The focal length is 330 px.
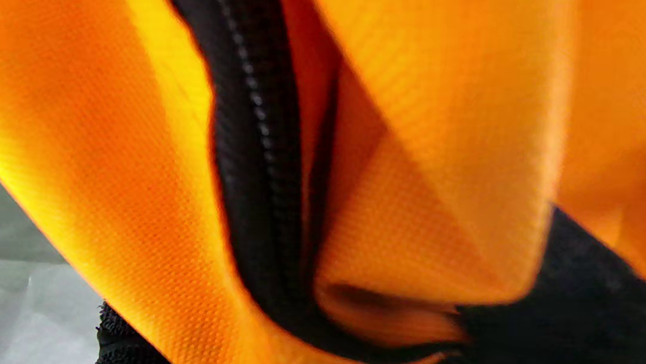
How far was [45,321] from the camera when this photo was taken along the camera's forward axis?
43.8 centimetres

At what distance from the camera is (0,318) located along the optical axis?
1.329ft

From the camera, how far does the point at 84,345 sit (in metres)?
0.475

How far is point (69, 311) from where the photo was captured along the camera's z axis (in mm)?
457

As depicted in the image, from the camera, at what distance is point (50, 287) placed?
44.0 cm

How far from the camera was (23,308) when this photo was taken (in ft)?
1.380

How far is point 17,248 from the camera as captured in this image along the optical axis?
41.6 cm

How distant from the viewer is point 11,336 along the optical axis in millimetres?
414
